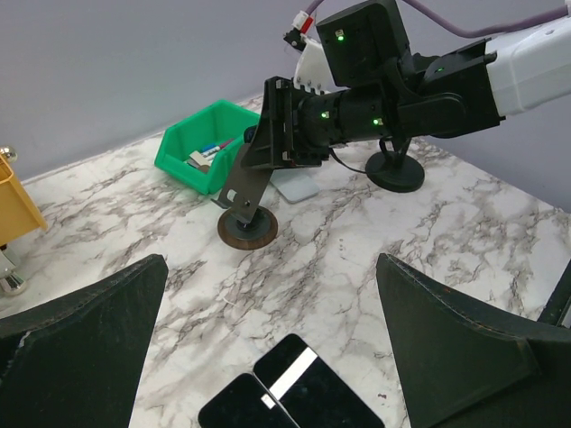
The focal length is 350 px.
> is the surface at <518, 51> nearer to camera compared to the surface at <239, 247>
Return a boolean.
True
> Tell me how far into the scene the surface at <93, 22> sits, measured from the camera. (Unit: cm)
About 54.7 cm
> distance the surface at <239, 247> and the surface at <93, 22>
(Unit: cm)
About 41.6 cm
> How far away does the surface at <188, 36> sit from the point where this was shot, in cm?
About 67.0 cm
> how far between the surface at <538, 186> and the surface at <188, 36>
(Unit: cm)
About 73.9 cm
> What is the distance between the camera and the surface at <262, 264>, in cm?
About 50.9 cm
